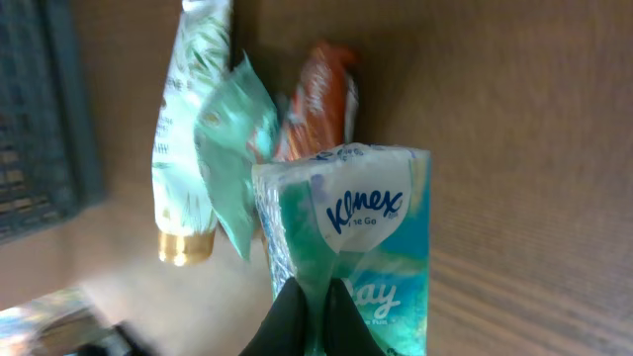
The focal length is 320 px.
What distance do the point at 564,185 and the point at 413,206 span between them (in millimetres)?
90

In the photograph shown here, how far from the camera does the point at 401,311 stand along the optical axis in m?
0.096

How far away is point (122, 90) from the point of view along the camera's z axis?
1.296 ft

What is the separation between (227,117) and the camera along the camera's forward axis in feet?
0.612

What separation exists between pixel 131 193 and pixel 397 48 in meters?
0.408

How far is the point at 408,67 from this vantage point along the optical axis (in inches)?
6.54

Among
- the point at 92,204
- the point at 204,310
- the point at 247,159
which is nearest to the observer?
the point at 247,159

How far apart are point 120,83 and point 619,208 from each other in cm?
46.6

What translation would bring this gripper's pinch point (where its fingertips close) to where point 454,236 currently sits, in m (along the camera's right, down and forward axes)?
(0.074, -0.003, 0.073)

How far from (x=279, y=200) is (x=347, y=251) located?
0.077ft

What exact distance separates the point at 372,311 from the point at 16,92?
537mm

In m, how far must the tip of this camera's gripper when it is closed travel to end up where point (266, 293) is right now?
0.205

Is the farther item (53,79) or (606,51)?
(53,79)

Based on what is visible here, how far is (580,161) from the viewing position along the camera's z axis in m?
0.130

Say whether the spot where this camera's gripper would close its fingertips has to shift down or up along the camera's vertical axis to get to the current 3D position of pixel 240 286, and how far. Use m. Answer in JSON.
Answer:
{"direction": "down", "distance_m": 0.070}

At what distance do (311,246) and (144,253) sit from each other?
443 millimetres

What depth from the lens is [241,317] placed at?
31.7cm

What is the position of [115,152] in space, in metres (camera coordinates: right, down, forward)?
(-0.279, -0.034, 0.448)

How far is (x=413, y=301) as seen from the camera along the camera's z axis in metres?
0.096

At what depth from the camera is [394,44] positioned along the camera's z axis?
169mm

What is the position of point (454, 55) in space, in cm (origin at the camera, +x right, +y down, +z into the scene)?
(6.7, -5.7, 15.2)

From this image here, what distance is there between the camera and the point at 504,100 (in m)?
0.142

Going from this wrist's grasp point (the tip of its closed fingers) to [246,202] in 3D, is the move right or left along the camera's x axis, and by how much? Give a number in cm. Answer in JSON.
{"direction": "left", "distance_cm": 4.4}

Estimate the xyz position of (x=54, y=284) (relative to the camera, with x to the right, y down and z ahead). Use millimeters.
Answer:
(-651, 271, 799)

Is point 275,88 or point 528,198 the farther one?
point 275,88

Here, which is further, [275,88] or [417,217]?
[275,88]

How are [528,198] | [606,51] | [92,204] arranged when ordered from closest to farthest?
[606,51], [528,198], [92,204]
